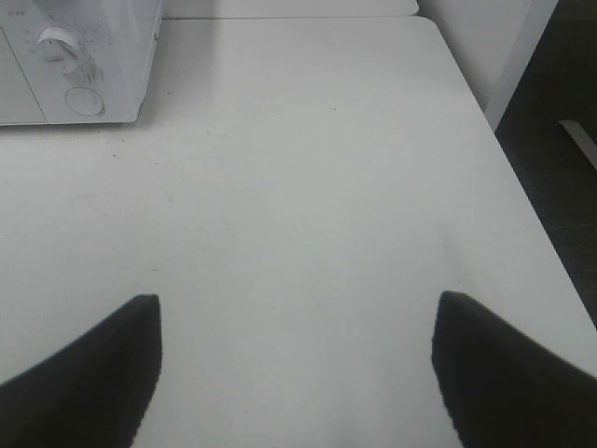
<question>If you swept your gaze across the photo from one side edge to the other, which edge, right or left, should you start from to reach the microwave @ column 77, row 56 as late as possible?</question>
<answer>Right.</answer>
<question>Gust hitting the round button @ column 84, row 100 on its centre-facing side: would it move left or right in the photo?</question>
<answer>Left.</answer>
